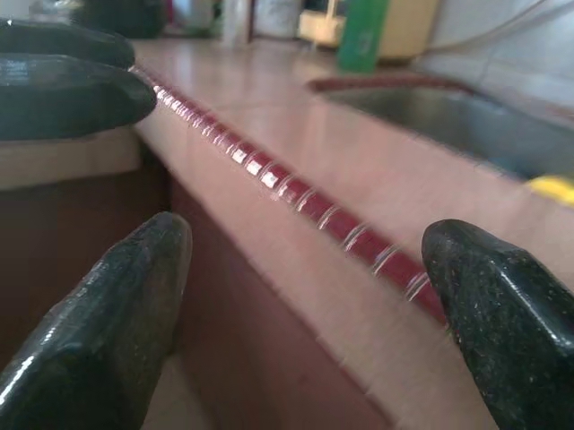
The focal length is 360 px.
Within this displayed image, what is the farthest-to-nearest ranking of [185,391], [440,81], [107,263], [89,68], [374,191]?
[185,391]
[440,81]
[374,191]
[89,68]
[107,263]

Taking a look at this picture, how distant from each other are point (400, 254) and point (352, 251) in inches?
0.83

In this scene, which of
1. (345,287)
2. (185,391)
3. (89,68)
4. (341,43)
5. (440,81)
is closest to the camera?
(89,68)

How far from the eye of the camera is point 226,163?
0.820 ft

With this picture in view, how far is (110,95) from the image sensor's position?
0.137 meters

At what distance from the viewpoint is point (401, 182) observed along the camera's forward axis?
228 mm

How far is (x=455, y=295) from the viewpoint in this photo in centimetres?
8.3

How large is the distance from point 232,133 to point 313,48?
1.768 feet

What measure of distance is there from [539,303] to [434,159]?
0.227 metres

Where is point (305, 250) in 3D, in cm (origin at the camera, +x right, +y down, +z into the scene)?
(1.0, 2.2, 19.2)

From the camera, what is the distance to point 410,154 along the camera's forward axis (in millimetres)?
274

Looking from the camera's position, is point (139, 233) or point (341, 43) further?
point (341, 43)

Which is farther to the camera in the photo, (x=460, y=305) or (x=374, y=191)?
(x=374, y=191)

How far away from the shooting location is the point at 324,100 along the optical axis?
38.3cm

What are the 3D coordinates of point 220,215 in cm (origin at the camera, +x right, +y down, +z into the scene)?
(-5.1, 0.5, 27.8)

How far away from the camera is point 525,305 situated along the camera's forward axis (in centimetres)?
6.2

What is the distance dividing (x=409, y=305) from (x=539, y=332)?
85mm

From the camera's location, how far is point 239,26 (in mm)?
594

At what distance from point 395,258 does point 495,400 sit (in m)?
0.092

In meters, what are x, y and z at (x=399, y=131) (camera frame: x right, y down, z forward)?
(0.102, -0.070, 0.322)

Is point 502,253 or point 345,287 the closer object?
point 502,253

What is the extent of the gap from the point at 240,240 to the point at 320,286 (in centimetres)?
8.8

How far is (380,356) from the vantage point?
16.0cm
